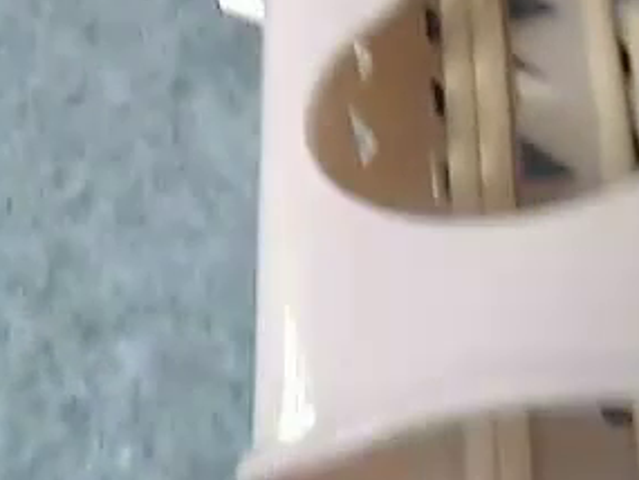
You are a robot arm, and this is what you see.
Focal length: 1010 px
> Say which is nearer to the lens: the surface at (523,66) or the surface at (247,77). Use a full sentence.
Between the surface at (523,66) and the surface at (247,77), the lens is nearest to the surface at (523,66).
